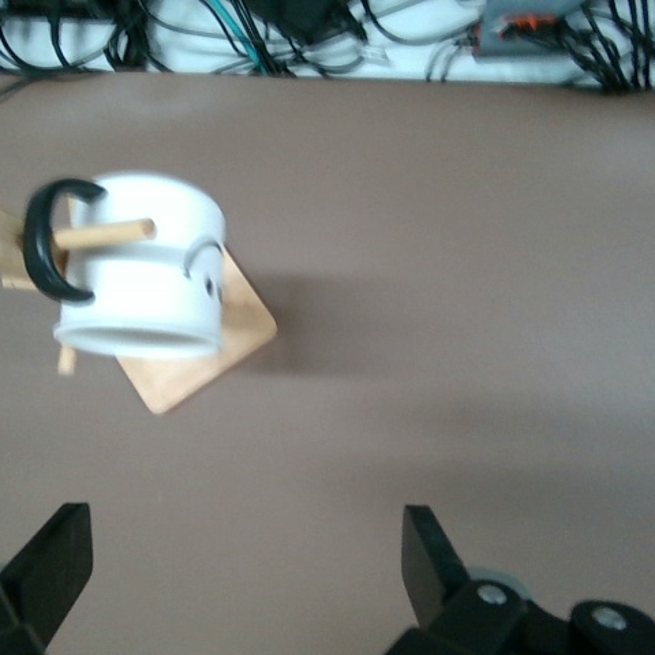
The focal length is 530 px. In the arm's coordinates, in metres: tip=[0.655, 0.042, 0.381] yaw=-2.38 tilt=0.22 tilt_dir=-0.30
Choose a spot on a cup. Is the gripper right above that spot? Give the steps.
Cup: pixel (146, 266)
Spot straight below the gripper: (311, 430)
Offset right in the picture ~ -0.065 m
Offset up in the picture ~ 0.107 m
Picture right, in the arm's axes = (cos(yaw), sin(yaw)) = (cos(-2.38), sin(-2.38)) = (-0.724, -0.690)
Picture up, in the arm's axes = (-sin(yaw), cos(yaw)) = (0.690, -0.724)
Move = offset right * picture right + offset up * picture up = -0.065 * (-0.724, -0.690) + 0.107 * (0.690, -0.724) = (0.121, -0.033) m
Goal = tip + move = (0.655, 0.042) + (0.121, -0.033) = (0.776, 0.009) m
Length of the move = sqrt(0.121**2 + (-0.033)**2) = 0.125 m
Lined up (within 0.02 m)? 0.125 >= 0.02, so no
